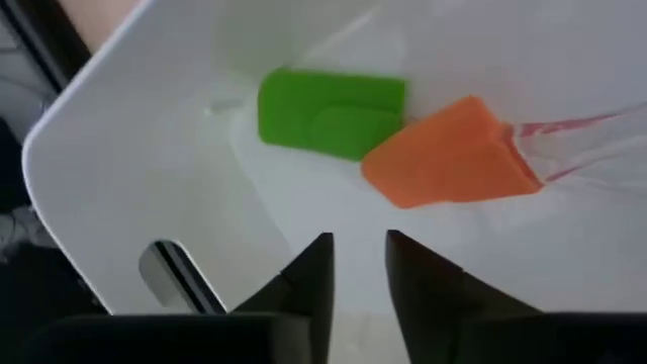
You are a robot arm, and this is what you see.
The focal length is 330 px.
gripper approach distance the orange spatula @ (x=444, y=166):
2.0 cm
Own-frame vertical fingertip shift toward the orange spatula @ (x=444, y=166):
Up
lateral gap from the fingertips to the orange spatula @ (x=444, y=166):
Right 3.3 cm
